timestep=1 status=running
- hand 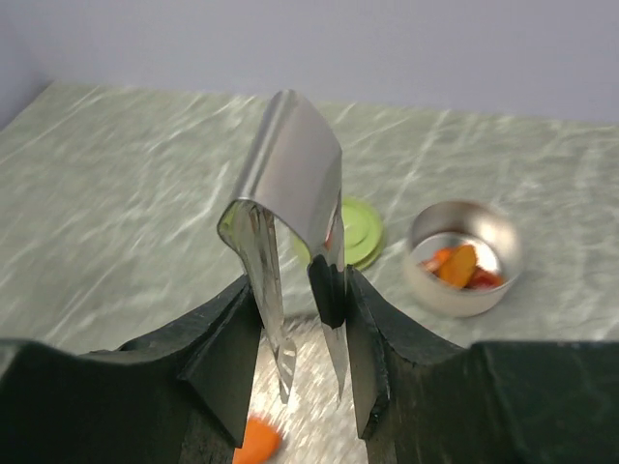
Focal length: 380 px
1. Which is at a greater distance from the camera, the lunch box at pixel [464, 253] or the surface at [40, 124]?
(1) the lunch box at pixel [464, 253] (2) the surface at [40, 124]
2
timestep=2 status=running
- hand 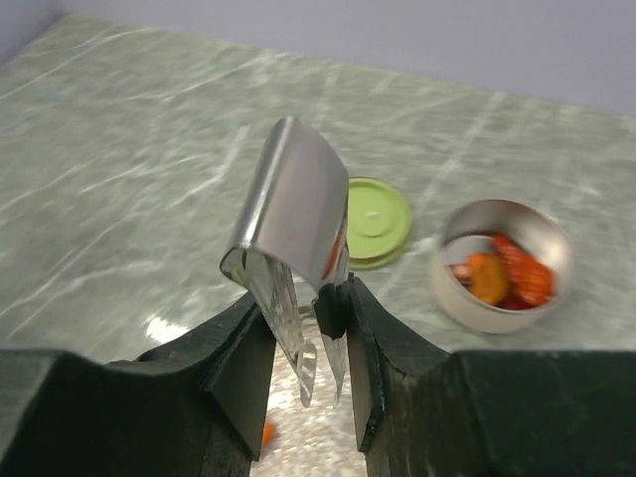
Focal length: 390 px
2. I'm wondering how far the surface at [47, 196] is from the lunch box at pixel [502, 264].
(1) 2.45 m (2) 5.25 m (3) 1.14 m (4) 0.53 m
4
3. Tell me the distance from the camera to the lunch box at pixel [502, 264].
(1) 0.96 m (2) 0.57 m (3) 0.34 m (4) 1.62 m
3
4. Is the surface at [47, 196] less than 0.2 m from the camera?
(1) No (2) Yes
1
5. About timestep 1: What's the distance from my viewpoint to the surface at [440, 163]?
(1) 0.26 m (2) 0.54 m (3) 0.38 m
2
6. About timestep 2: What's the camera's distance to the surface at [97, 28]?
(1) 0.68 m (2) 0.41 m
1
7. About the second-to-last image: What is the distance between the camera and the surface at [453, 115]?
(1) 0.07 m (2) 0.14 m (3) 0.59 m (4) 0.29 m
3
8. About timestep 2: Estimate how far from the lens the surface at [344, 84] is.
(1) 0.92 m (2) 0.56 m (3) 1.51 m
2
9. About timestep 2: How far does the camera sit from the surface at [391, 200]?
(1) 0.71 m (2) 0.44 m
2
